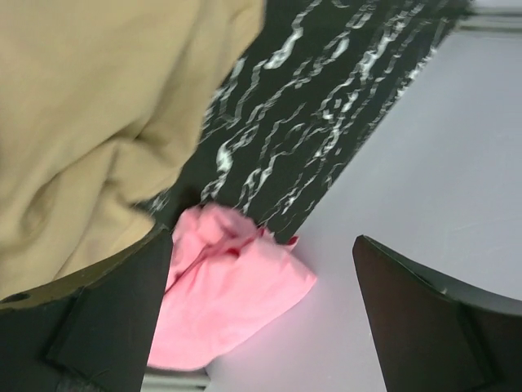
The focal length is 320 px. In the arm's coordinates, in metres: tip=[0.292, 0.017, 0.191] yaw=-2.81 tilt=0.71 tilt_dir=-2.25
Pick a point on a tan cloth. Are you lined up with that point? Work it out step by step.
Tan cloth: at (109, 82)
Going straight down, the gripper lands at: (150, 149)
Offset right in the picture ≈ -0.018 m
Offset up in the picture ≈ 0.053 m
Picture right, in the arm's axes = (cos(yaw), sin(yaw)) = (cos(-2.81), sin(-2.81)) = (-0.946, -0.326)
Picture up, in the arm's axes = (-sin(yaw), cos(yaw)) = (0.326, -0.946)
Move = offset right × picture right + offset up × picture up = -0.018 × (-0.946, -0.326) + 0.053 × (0.326, -0.946) = (0.034, -0.044) m
Goal = tip + move = (0.292, 0.017) + (0.034, -0.044) = (0.326, -0.027) m
Distance to move = √(0.034² + (-0.044)²) = 0.056 m
Lined up (within 0.02 m)? 0.056 ≥ 0.02, so no
